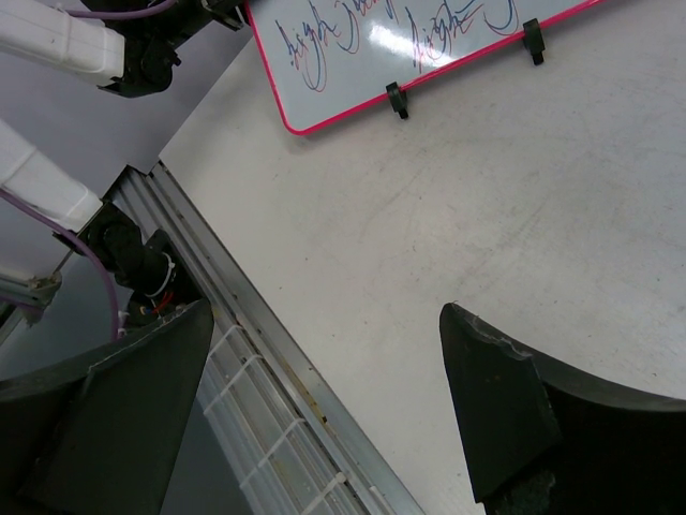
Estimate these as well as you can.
the whiteboard at column 429, row 31 distance from lens:
44.3 cm.
farther one between the spot at column 310, row 157 and the spot at column 642, row 229:
The spot at column 310, row 157.
the spot at column 310, row 157–the whiteboard at column 429, row 31 distance:
20.3 cm.
the spot at column 610, row 67 camera depth:
37.9 cm.
viewer distance to the spot at column 417, row 453:
34.3 cm.
nearest to cam (the spot at column 176, row 447|the spot at column 524, row 216):
The spot at column 176, row 447.
3D dist the spot at column 417, row 453 to the spot at column 575, row 352:
14.7 cm.
the spot at column 575, row 352 camera distance:
31.1 cm.
